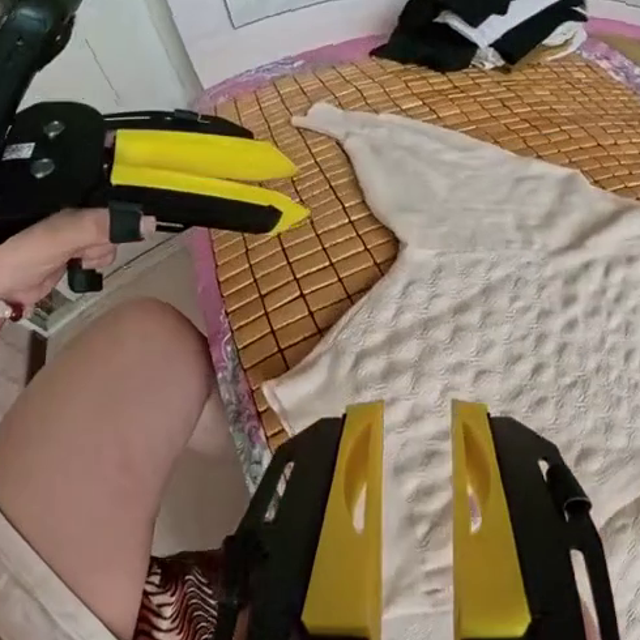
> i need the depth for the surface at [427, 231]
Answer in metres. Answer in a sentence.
The surface at [427, 231] appears at a camera distance of 0.409 metres.
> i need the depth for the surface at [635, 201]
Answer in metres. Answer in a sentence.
The surface at [635, 201] appears at a camera distance of 0.366 metres.
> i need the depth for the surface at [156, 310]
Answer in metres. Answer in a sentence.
The surface at [156, 310] appears at a camera distance of 0.429 metres.
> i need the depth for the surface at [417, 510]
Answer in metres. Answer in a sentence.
The surface at [417, 510] appears at a camera distance of 0.264 metres.
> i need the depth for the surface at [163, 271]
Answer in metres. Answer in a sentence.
The surface at [163, 271] appears at a camera distance of 1.442 metres.
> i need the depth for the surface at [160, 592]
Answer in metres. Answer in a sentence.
The surface at [160, 592] appears at a camera distance of 0.323 metres.
